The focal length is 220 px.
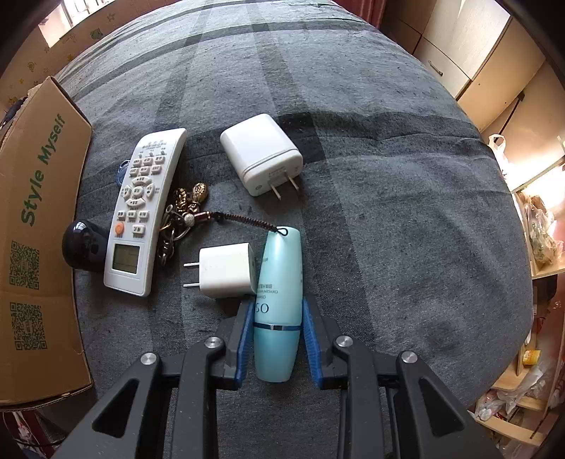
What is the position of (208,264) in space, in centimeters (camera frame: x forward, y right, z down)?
(11.6, -3.9, 1.1)

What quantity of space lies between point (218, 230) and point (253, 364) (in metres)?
0.089

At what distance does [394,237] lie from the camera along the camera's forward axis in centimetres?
13.2

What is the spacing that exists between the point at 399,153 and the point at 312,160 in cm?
7.6

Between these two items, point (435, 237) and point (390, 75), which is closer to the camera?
point (435, 237)

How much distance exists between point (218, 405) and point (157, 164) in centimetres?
17.4

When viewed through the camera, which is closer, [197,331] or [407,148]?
[197,331]

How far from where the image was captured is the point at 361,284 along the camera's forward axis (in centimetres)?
12.6

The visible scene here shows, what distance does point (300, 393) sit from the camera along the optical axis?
111 millimetres

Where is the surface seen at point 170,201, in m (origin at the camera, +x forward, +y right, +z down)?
(0.146, -0.080, -0.033)

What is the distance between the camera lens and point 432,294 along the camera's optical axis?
0.120 metres

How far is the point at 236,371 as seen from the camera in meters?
0.070

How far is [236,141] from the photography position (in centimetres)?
13.4

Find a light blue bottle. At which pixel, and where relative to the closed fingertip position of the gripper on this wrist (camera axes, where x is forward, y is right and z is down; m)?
(278, 300), offset (-0.019, -0.001, -0.008)

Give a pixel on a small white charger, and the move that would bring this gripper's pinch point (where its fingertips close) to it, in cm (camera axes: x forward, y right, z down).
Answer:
(227,270), offset (-1.5, -2.8, -2.3)

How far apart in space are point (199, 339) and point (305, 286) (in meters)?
0.074

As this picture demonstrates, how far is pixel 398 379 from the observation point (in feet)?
0.209

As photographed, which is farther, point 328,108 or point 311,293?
point 328,108

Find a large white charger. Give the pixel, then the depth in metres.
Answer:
(261, 153), 0.130 metres

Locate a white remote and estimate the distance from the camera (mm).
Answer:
(141,211), 128 mm

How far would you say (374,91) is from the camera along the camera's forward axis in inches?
6.73
